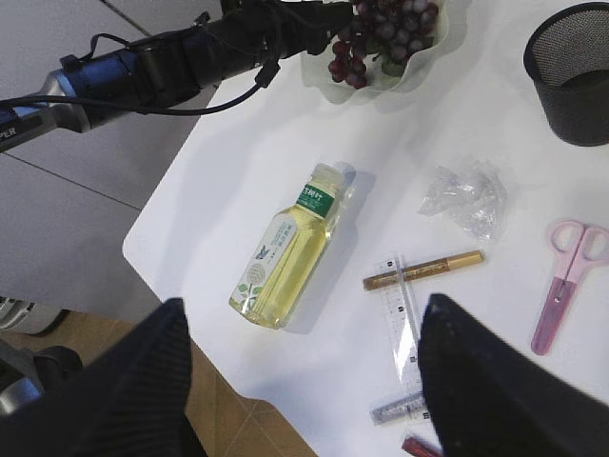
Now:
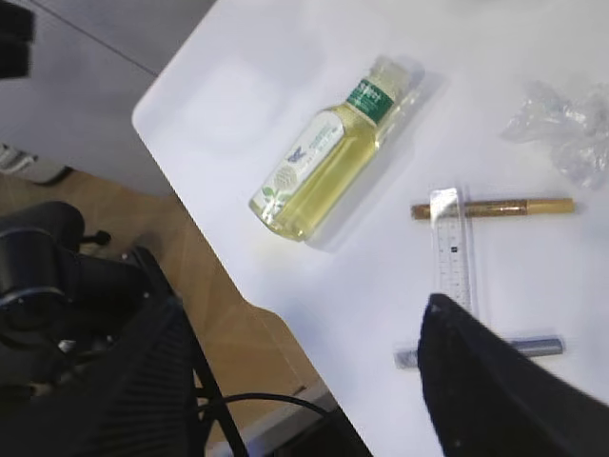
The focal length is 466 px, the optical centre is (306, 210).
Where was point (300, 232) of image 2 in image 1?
[276, 320]
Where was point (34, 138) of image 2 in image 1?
[31, 285]
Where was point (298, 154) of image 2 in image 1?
[263, 252]
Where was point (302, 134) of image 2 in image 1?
[264, 235]
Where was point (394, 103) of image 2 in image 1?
[335, 199]
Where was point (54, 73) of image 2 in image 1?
[49, 223]
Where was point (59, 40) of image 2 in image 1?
[52, 193]
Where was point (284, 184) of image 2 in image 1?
[255, 278]
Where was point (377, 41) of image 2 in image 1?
[316, 154]
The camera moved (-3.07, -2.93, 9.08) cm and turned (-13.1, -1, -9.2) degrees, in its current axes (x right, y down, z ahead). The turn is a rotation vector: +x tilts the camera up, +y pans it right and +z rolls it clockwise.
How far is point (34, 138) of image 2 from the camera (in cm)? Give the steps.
Same point in image 1: (31, 285)
Lens distortion: small
Without the rotation = (31, 285) rotated by (13.1, 1, 9.2) degrees = (42, 134)
Shift in x = 42 - 34 = 8 px, too small to triangulate
Depth ≈ 120.7 cm
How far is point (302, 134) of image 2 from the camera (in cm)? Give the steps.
Same point in image 1: (264, 235)
Lens distortion: small
Without the rotation = (264, 235) rotated by (13.1, 1, 9.2) degrees = (277, 122)
Shift in x = 277 - 302 = -25 px
Pixels from centre = 277 - 306 = -29 px
Depth = (focal length * move right - pixels from centre * move ahead) / shift = (466 * (-3.07) - (-29) * 9.08) / (-25) = (-1430.62 - (-263.32)) / (-25) = -1167.3 / (-25) = 46.7 cm
